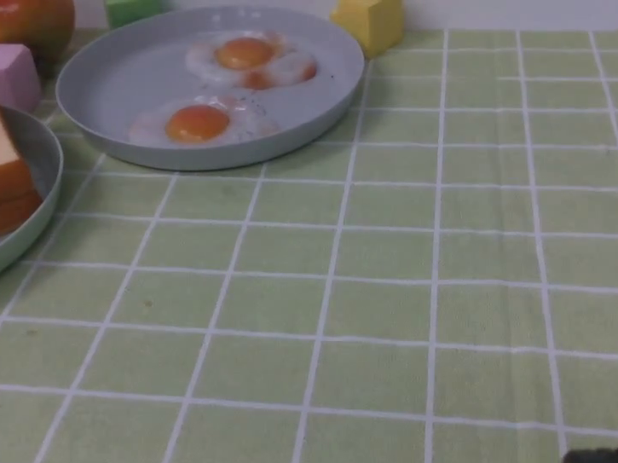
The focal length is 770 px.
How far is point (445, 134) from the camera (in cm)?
44.1
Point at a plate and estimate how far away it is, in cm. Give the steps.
Pixel: (127, 75)
Edge pixels: (56, 93), (359, 83)
Size in the image = √((359 − 56)² + (93 − 83)²) = 303 px
Physical size ≈ 18.3 cm
Distance from the camera = focal length × physical size ÷ size in the image = 770 × 18.3 ÷ 303 = 46.5 cm
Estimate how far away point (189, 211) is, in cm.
40.2
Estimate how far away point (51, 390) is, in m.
0.32
